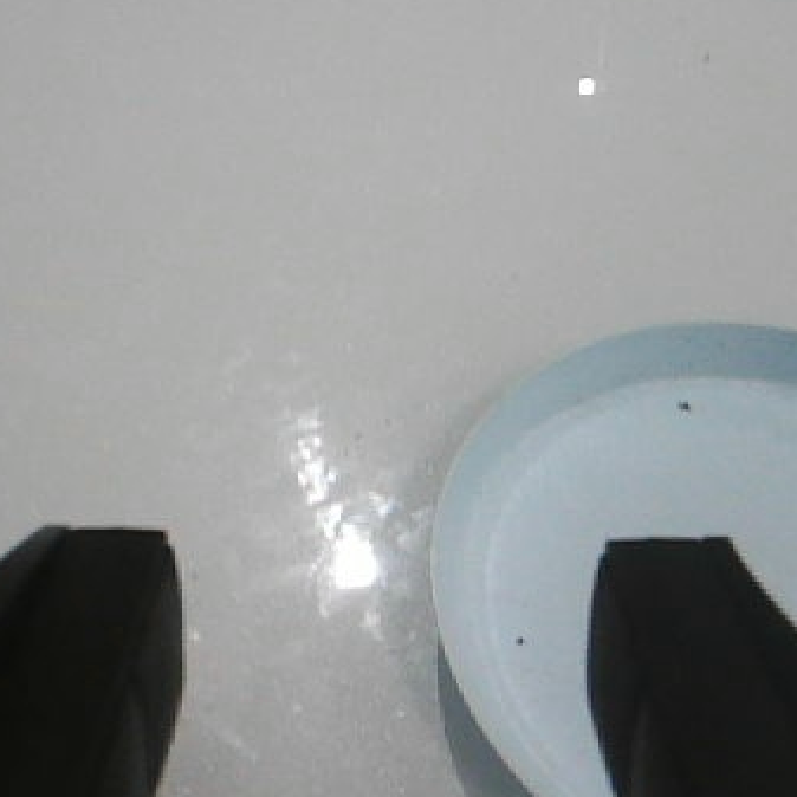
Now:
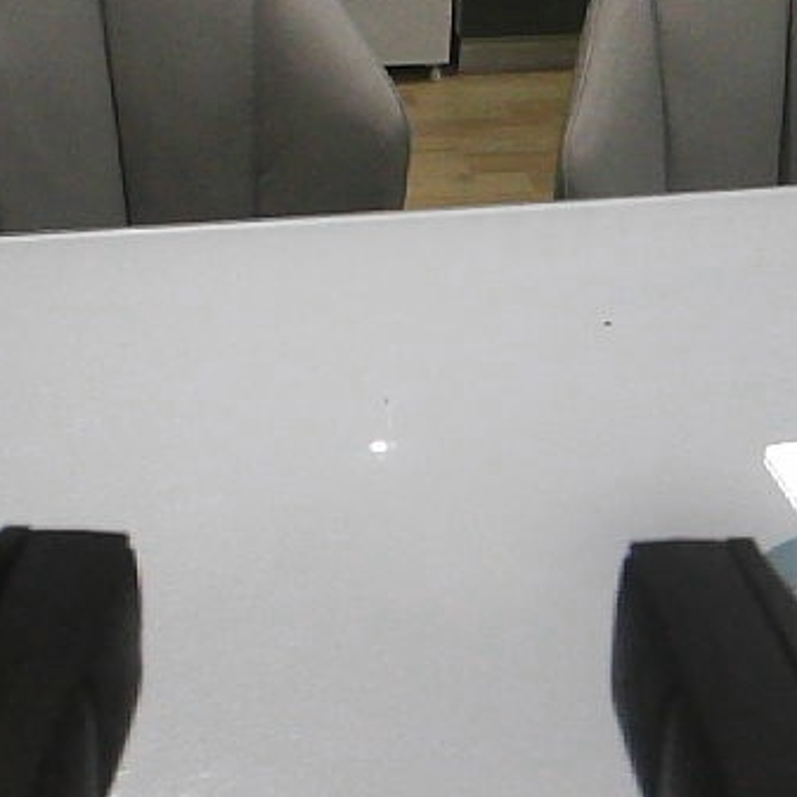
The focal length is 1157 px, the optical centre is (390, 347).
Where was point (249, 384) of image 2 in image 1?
[532, 16]
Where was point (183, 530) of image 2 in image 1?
[450, 202]
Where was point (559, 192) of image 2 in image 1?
out of view
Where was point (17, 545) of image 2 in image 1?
on the gripper
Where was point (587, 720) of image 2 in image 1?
out of view
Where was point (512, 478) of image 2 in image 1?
out of view
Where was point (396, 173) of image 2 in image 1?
out of view
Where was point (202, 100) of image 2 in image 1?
out of view
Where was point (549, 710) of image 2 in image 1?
out of view
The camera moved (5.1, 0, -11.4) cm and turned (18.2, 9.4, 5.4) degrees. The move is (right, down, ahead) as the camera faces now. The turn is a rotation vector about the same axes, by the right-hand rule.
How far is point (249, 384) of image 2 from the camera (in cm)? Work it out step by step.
Match in image 1: (532, 16)
Lens distortion: small
Without the rotation = (532, 16) rotated by (-18.2, -9.4, -5.4) degrees = (325, 391)
Parallax in x = 325 − 249 = 76 px
Pixels from centre = 325 − 390 = -65 px
Depth = (focal length × move right − pixels from centre × move ahead) / parallax = (1157 × 5.1 − (-65) × (-11.4)) / 76 = (5900.7 − 741) / 76 = 5159.7 / 76 = 67.9 cm
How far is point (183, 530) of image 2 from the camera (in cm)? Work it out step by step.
Match in image 1: (450, 202)
Lens distortion: small
Without the rotation = (450, 202) rotated by (-18.2, -9.4, -5.4) degrees = (261, 578)
Parallax in x = 261 − 183 = 78 px
Pixels from centre = 261 − 390 = -129 px
Depth = (focal length × move right − pixels from centre × move ahead) / parallax = (1157 × 5.1 − (-129) × (-11.4)) / 78 = (5900.7 − 1470.6) / 78 = 4430.1 / 78 = 56.8 cm
